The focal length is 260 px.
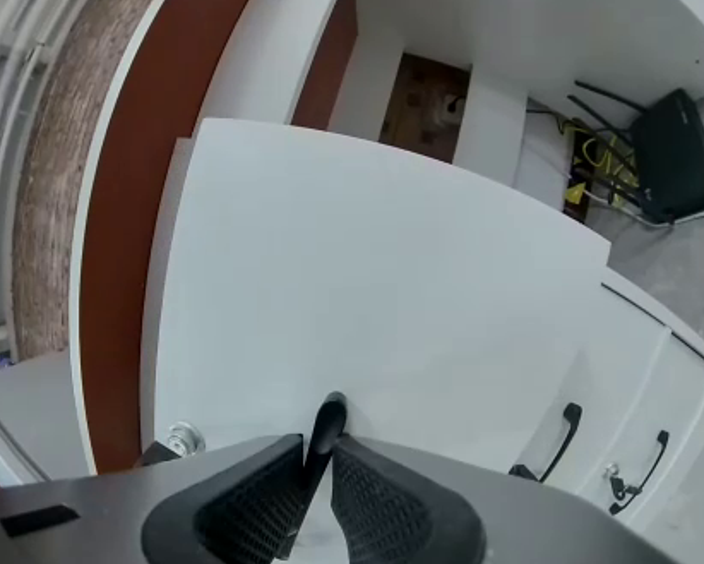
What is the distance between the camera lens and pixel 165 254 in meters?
0.166

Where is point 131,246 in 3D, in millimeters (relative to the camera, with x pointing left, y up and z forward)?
(157, 30, 147)

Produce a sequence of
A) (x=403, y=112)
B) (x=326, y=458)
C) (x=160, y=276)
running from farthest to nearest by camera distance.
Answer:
1. (x=403, y=112)
2. (x=160, y=276)
3. (x=326, y=458)

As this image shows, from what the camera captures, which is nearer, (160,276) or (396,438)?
(396,438)

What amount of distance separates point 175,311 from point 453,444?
142 mm

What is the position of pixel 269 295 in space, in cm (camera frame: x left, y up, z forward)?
(3.4, -0.5, 10.2)

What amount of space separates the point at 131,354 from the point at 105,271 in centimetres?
8.0

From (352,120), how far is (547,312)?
62.2 cm

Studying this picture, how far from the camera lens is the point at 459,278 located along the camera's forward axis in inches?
4.01

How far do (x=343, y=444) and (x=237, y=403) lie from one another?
0.167ft

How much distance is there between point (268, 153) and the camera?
0.326 ft

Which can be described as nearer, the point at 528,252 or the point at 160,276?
the point at 528,252

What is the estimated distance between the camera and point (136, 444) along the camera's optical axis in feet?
0.578

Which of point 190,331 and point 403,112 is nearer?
point 190,331

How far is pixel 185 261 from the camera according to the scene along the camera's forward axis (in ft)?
0.330

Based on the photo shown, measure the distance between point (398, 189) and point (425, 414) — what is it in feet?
0.306

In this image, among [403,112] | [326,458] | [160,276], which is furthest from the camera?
[403,112]

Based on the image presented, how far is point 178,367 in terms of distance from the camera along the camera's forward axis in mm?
101

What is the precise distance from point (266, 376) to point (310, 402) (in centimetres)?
2.2

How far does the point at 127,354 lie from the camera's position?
16.0 centimetres

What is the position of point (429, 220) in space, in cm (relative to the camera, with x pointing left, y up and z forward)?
(-3.1, 2.4, 10.1)

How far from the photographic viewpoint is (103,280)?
0.128 m

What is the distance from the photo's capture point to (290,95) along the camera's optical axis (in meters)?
0.166
